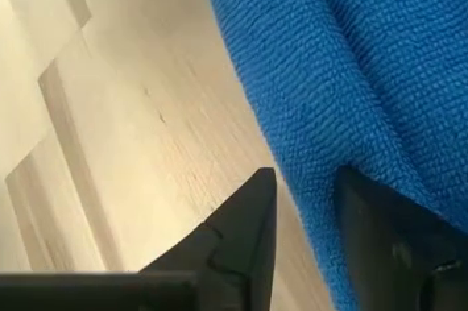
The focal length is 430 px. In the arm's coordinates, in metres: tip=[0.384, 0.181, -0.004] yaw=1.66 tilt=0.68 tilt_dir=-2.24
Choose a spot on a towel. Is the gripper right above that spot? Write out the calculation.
Towel: pixel (306, 207)
Where the gripper would land: (304, 180)
Error right in the image ≈ 0.000 m
Error up in the image ≈ -0.007 m
Image right, in the arm's axes = (cos(yaw), sin(yaw)) = (cos(1.66), sin(1.66)) = (-0.089, 0.996)
Image up, in the arm's axes = (-sin(yaw), cos(yaw)) = (-0.996, -0.089)
Move = error right · image right + error up · image up = 0.000 · (-0.089, 0.996) + (-0.007) · (-0.996, -0.089) = (0.007, 0.001) m
Target = tip + move = (0.384, 0.181) + (0.007, 0.001) = (0.391, 0.182) m
Length of the move = √(0.007² + 0.001²) = 0.007 m
Lined up (within 0.02 m)? 0.007 < 0.02, so yes
